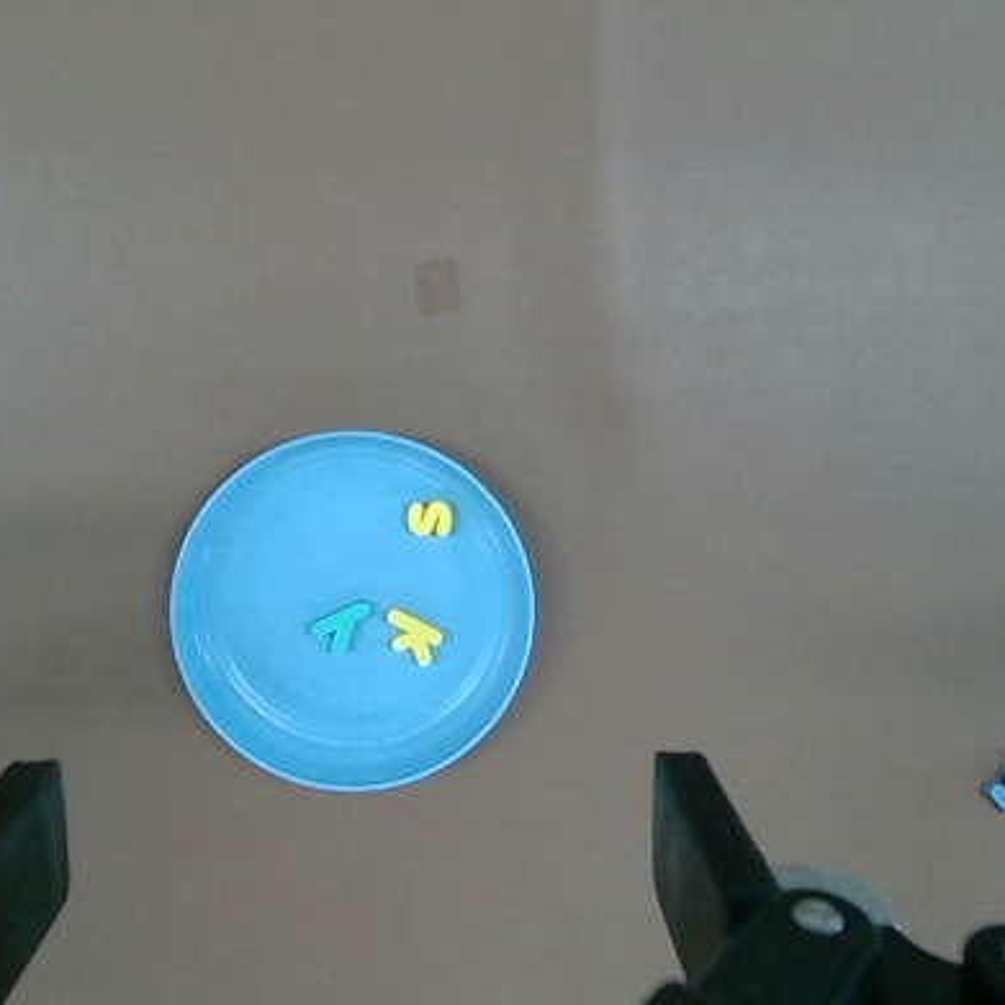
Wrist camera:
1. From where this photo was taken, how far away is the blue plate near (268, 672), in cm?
56.0
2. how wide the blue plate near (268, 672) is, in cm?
20.0
